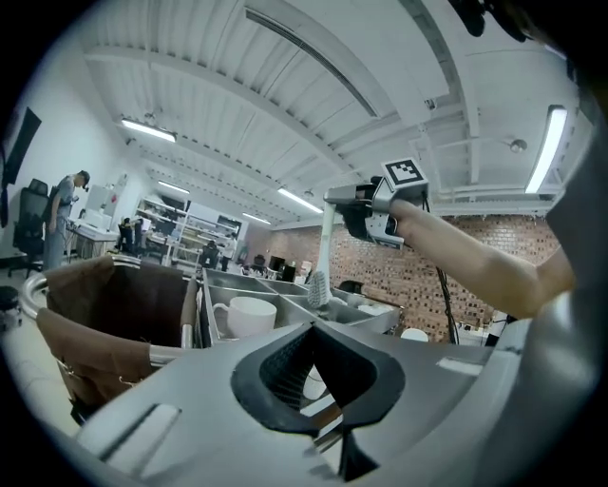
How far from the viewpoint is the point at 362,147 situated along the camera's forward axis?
1.720 meters

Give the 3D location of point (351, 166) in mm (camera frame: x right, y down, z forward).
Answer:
(772, -1280, 2164)

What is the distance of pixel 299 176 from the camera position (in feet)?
9.238

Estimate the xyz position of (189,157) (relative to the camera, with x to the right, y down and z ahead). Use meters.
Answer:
(-2.798, -2.083, 2.588)

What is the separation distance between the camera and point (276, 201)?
4.194 meters

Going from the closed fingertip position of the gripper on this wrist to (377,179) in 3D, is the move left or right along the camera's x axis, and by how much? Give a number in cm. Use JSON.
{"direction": "right", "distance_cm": 12.1}

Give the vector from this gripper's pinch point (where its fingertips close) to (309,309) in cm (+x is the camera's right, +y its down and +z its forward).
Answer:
(0.6, 19.3, 39.7)

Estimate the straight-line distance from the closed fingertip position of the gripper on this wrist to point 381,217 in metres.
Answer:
0.200

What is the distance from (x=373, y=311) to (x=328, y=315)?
0.192 m

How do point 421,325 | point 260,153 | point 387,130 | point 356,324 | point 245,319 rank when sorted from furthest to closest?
point 260,153 → point 421,325 → point 387,130 → point 356,324 → point 245,319

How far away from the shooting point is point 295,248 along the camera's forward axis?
413.8 centimetres

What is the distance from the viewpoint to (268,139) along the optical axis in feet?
6.421

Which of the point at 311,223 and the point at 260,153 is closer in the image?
the point at 260,153

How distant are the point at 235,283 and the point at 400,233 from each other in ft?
1.852

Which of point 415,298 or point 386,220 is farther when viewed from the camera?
point 415,298

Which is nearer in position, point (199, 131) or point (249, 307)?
point (249, 307)

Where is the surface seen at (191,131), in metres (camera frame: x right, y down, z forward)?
(-2.112, -2.074, 1.822)

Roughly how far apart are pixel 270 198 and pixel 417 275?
159.72 inches

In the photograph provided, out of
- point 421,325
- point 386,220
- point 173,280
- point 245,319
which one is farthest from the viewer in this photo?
point 421,325

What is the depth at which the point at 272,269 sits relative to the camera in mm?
3994

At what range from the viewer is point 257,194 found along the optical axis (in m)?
4.057

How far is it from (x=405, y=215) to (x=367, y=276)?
2722 millimetres

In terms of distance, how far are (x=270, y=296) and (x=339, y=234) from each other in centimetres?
325.5

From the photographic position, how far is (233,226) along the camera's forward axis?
437.2cm

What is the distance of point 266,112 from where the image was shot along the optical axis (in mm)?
1277

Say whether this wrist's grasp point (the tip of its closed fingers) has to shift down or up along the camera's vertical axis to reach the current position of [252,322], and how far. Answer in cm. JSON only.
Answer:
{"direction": "down", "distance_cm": 6.6}

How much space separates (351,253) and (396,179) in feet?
9.879
